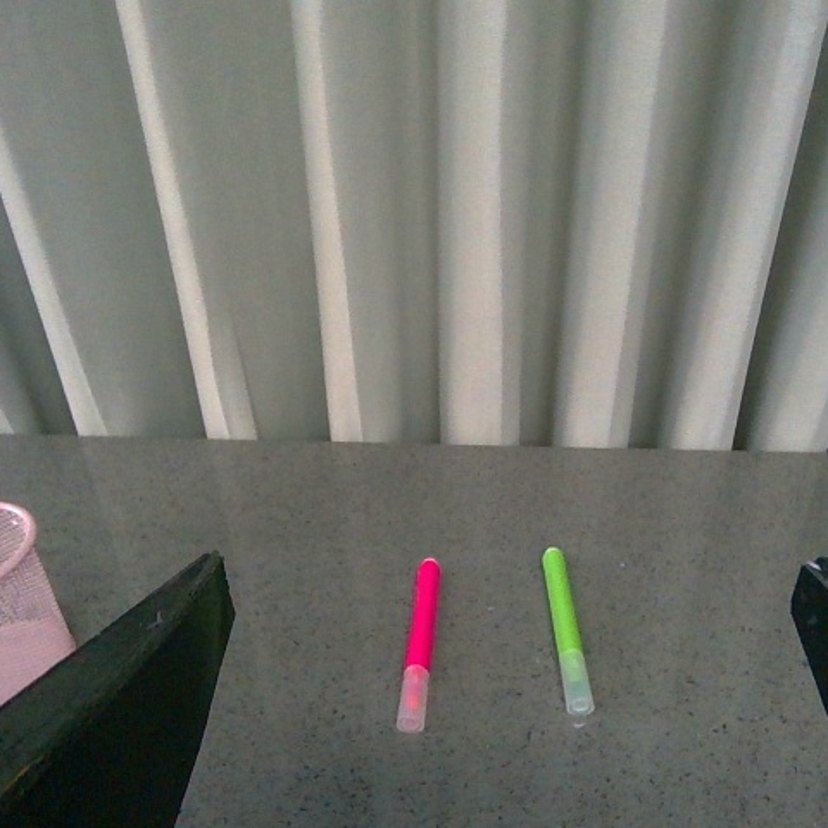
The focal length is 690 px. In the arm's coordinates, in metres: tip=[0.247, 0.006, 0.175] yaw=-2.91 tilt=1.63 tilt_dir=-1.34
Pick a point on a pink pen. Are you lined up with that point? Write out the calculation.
Pink pen: pixel (426, 594)
Going straight down, the gripper lands: below the picture
Error right in the picture ≈ -0.028 m
Error up in the picture ≈ 0.280 m
Picture right, in the arm's axes = (cos(yaw), sin(yaw)) = (cos(-2.91), sin(-2.91)) = (-0.973, -0.230)
Picture up, in the arm's axes = (-sin(yaw), cos(yaw)) = (0.230, -0.973)
Move = error right × picture right + error up × picture up = -0.028 × (-0.973, -0.230) + 0.280 × (0.230, -0.973) = (0.092, -0.266) m
New position = tip + move = (0.247, 0.006) + (0.092, -0.266) = (0.339, -0.260) m
Length of the move = √(0.092² + (-0.266)²) = 0.281 m
Lined up (within 0.02 m)? 0.281 ≥ 0.02, so no
